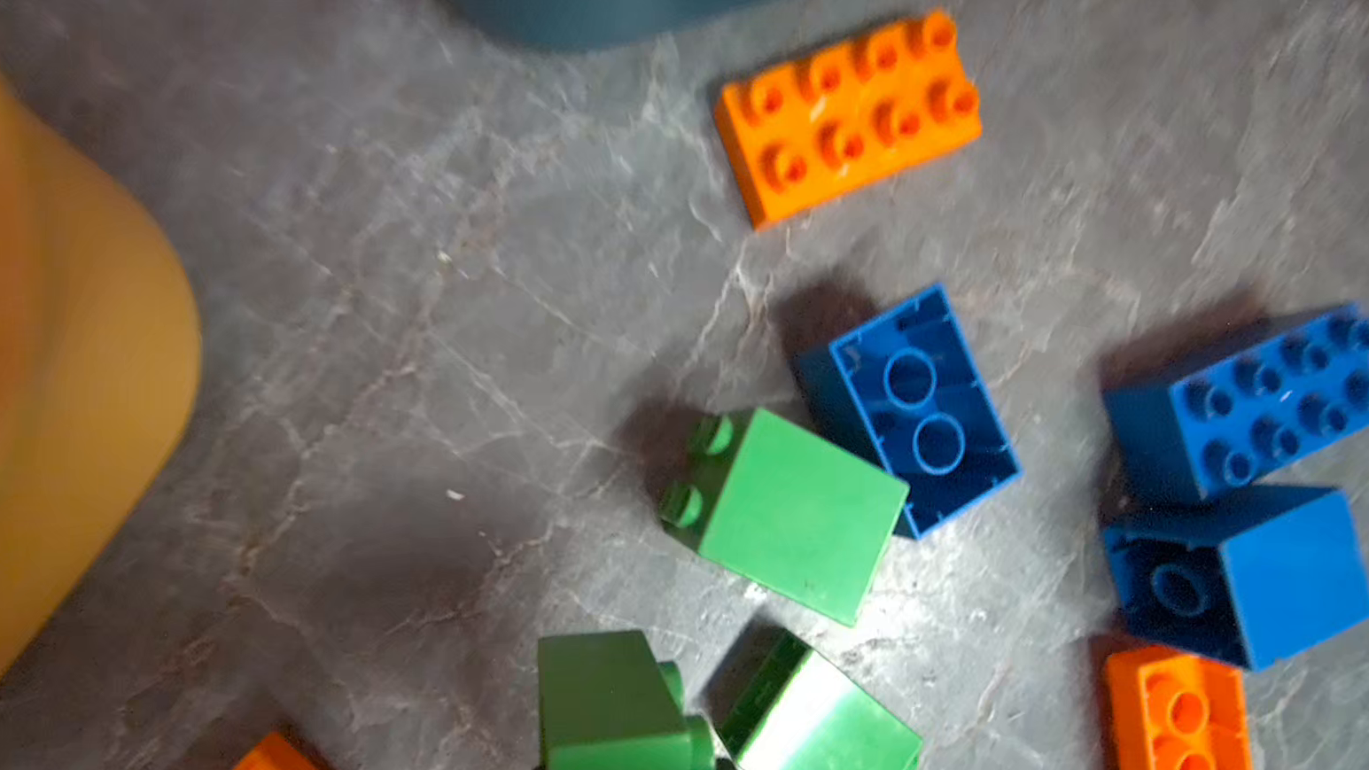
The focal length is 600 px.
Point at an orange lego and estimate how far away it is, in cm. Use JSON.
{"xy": [864, 110], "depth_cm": 15.1}
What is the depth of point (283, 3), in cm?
13.9
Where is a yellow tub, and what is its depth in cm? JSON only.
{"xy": [26, 323], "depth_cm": 7.4}
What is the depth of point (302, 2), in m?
0.140
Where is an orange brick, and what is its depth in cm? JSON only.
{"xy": [1178, 696], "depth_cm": 17.0}
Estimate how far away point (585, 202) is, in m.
0.150
